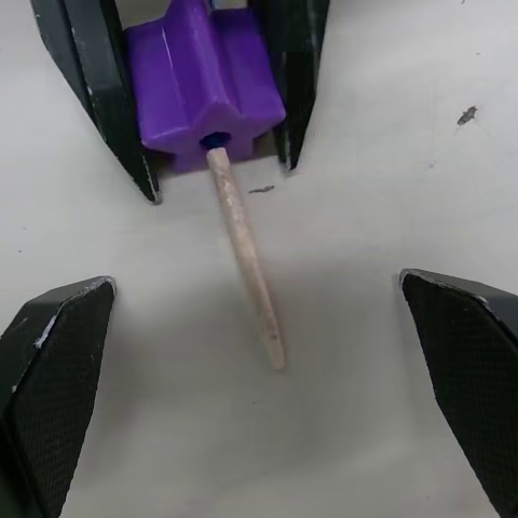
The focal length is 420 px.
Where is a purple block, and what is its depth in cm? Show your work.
Position in the image: (202, 80)
Edge pixels: (136, 94), (268, 67)
Span in pixels = √((268 − 136)² + (94 − 67)²) = 135 px
Real span ≈ 3.0 cm
Depth = focal length × real span / span in pixels = 420 × 3.0 / 135 = 9.3 cm
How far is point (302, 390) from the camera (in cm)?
9.8
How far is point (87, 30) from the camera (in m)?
0.085
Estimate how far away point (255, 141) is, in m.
0.110
